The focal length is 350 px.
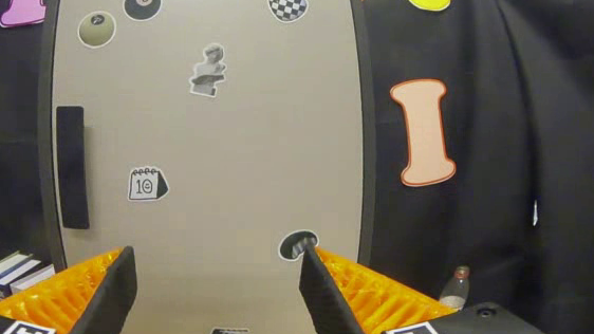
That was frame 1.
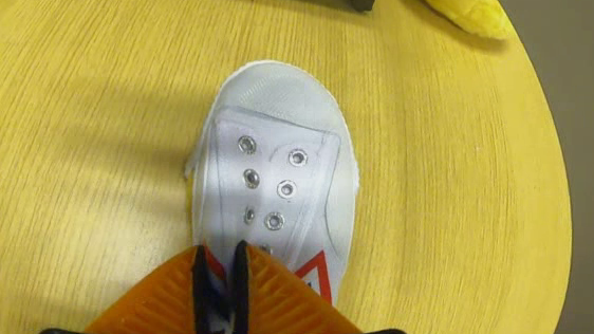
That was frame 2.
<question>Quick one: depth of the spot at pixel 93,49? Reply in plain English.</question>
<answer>From the lens, the spot at pixel 93,49 is about 17.9 centimeters away.</answer>
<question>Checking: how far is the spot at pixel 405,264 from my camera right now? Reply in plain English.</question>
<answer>The scene depth at the spot at pixel 405,264 is 20.1 centimeters.</answer>
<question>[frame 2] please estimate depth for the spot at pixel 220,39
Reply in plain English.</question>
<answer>The range from the camera to the spot at pixel 220,39 is 20.7 centimeters.</answer>
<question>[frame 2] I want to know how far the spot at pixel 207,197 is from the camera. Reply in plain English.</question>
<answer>In camera coordinates, the spot at pixel 207,197 has a depth of 14.5 centimeters.</answer>
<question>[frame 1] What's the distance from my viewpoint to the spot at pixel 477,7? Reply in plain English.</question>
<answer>The spot at pixel 477,7 is at a depth of 86.4 centimeters.</answer>
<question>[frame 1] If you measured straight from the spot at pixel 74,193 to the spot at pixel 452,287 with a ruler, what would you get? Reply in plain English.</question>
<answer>A string stretched from the spot at pixel 74,193 to the spot at pixel 452,287 would measure 72.8 centimeters.</answer>
